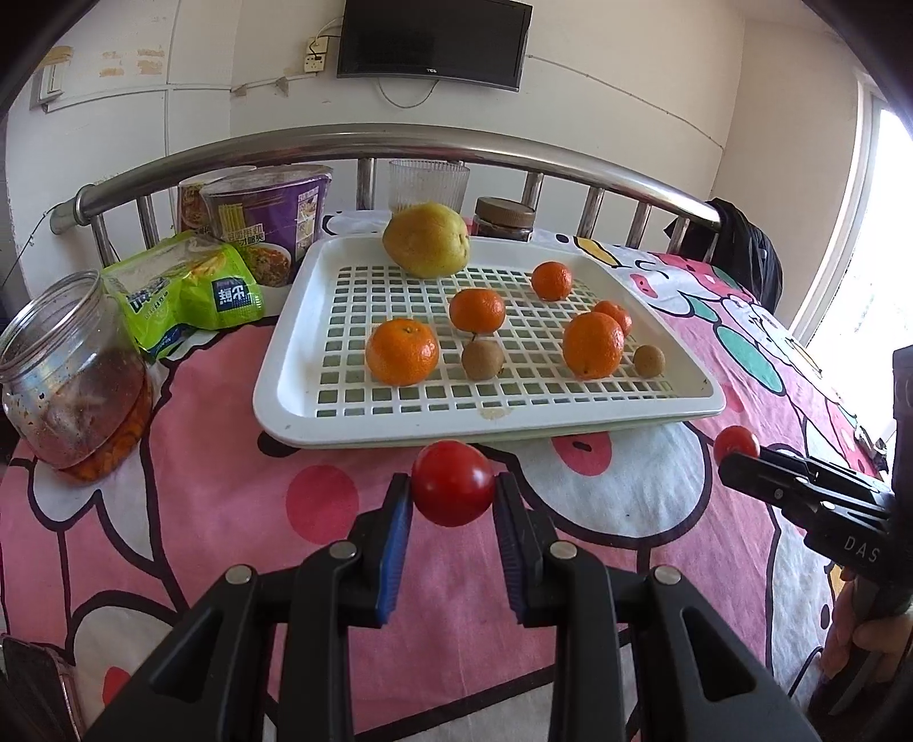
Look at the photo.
The cherry tomato near (451, 478) width? Reply in plain English.
Answer:
Probably around 2.7 cm.
The snack packet near (185, 284) vs the cherry tomato near (451, 478), which is nearer the lens? Reply in plain English.
Answer:
The cherry tomato.
